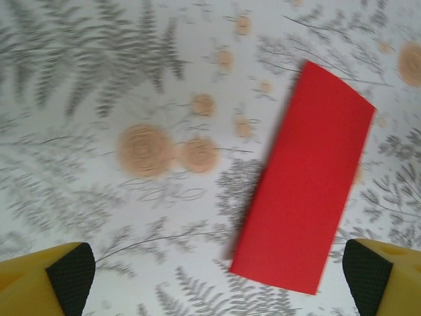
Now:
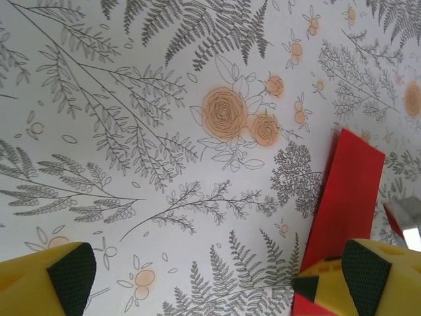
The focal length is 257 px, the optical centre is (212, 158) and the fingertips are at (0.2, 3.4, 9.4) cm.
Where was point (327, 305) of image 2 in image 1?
out of view
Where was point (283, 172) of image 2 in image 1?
[232, 194]
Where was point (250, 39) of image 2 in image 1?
[162, 65]
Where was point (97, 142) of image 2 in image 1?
[11, 212]
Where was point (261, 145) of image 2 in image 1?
[197, 172]
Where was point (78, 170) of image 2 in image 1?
out of view
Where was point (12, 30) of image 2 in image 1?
out of view
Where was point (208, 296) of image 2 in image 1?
out of view
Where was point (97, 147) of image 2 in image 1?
[13, 217]
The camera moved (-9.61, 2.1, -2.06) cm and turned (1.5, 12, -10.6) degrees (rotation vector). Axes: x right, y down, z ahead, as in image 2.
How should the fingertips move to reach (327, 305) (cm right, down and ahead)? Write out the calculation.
In image 1: out of view, so can't triangulate
Estimated depth ≈ 22.7 cm
Right of the camera ≈ 10.3 cm
Down from the camera ≈ 13.1 cm
Offset = (right, down, depth) - fingertips = (10.3, 13.1, 22.7) - (0.2, 3.4, 9.4) = (10.1, 9.7, 13.3) cm
Between the fingers? no
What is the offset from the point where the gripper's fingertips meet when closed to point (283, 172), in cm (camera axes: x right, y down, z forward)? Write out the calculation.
In image 1: (232, 194)
Lens distortion: small
Corrected for the turn = (232, 194) rotated by (-1.5, -12, 10.6) degrees = (170, 199)
Shift in x = 170 - 283 = -113 px
Pixels from centre = 170 - 212 = -42 px
Depth = (focal length · move right - pixels from centre · move ahead) / shift = (257 · (-9.61) - (-42) · (-2.06)) / (-113) = (-2469.77 - 86.52) / (-113) = -2556.29 / (-113) = 22.6 cm
Right of the camera = (x - centre x) · depth / focal length = (283 - 212) · 22.6 / 257 = 6.2 cm
Down from the camera = (y - centre y) · depth / focal length = (172 - 158) · 22.6 / 257 = 1.2 cm
Offset = (right, down, depth) - fingertips = (6.2, 1.2, 22.6) - (0.2, 3.4, 9.4) = (6.0, -2.2, 13.2) cm
Between the fingers? no
